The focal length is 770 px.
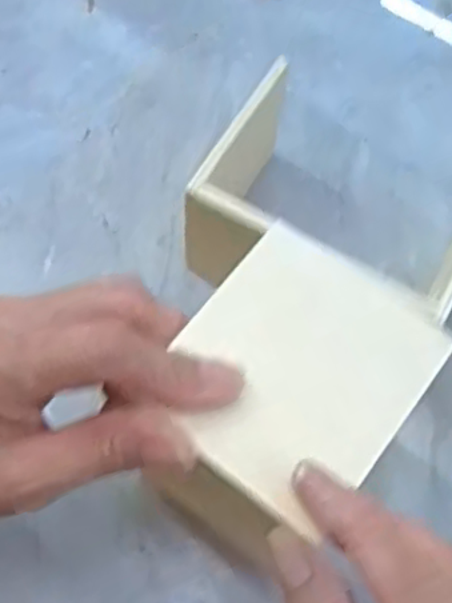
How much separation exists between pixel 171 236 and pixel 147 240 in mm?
13

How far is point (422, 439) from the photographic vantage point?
1.196 feet

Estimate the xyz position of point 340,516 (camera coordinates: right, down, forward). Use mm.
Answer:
(32, 60, 223)

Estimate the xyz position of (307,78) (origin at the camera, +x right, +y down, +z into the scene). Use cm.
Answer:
(4.7, -13.1, 45.1)

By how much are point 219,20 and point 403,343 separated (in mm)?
277

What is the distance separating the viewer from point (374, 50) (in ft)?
1.55

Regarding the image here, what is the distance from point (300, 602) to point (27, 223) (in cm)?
25.1

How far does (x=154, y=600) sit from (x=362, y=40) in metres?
0.34

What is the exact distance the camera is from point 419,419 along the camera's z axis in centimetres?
36.6

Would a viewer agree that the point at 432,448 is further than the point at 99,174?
No

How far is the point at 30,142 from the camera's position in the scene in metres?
0.43

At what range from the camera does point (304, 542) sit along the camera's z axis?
23.1cm

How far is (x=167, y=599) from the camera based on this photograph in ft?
1.09

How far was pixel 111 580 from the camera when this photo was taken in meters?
0.34

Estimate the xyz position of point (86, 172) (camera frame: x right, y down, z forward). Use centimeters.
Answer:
(-7.7, -7.1, 41.8)

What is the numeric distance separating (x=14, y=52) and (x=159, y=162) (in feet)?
0.41

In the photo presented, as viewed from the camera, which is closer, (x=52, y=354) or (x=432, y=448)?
(x=52, y=354)

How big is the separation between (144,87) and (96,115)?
3.2 centimetres

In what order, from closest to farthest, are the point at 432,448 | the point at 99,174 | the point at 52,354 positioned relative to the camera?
the point at 52,354, the point at 432,448, the point at 99,174

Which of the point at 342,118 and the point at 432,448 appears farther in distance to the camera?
the point at 342,118

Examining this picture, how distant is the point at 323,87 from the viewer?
1.480 ft

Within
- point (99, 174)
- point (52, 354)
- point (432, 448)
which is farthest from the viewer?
point (99, 174)

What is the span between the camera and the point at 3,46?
0.46m
